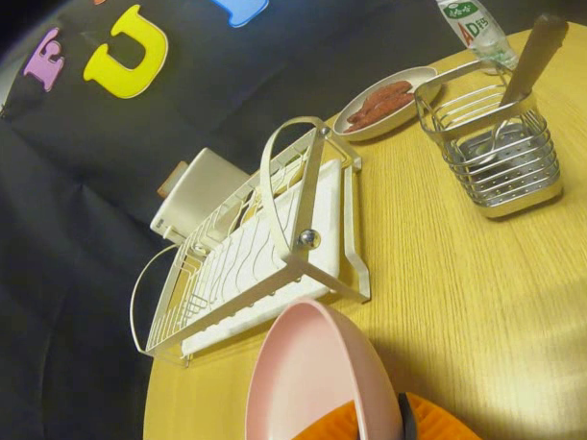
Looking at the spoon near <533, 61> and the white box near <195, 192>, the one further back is the white box.
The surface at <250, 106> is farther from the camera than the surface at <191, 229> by thirteen centimetres.
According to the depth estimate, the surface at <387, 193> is thirty-six centimetres from the camera.
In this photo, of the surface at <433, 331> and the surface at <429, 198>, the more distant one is the surface at <429, 198>.
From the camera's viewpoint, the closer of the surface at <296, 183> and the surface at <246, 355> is the surface at <246, 355>.
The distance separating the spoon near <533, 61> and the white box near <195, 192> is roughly sixty-one centimetres.
